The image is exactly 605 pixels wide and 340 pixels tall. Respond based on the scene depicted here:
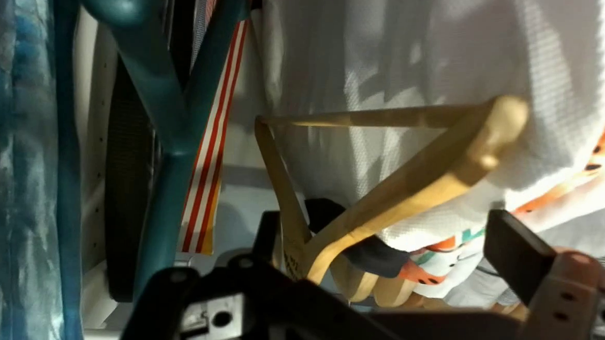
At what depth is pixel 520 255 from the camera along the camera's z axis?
5.11 inches

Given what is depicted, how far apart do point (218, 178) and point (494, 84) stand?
1.162ft

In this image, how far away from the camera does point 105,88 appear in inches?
12.95

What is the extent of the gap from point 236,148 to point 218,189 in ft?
0.366

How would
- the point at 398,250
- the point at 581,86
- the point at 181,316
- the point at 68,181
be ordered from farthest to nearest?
1. the point at 398,250
2. the point at 68,181
3. the point at 581,86
4. the point at 181,316

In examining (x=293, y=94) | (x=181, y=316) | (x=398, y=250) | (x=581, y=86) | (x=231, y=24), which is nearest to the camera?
(x=181, y=316)

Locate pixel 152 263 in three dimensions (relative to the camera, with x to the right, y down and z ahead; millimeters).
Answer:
(-77, 48, 197)

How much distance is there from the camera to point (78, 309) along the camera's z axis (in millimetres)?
184

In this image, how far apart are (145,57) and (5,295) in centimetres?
12.0

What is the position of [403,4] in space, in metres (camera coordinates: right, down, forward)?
(0.057, -0.093, 0.214)

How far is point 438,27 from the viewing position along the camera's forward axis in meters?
0.177

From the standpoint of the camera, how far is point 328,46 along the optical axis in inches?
12.90

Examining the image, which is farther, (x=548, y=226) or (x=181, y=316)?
(x=548, y=226)

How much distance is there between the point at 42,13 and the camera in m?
0.163

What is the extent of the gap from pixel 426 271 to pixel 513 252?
13.1 cm

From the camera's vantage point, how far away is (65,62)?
16.6 cm

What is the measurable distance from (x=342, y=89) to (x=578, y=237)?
0.169 metres

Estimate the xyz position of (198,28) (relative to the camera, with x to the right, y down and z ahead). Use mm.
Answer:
(-105, -144, 391)

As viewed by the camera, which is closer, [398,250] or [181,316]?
[181,316]

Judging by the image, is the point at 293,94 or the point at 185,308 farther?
the point at 293,94

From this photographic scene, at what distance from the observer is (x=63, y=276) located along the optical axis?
0.582ft

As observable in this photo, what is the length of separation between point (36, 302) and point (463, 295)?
0.264m

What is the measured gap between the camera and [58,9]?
165mm
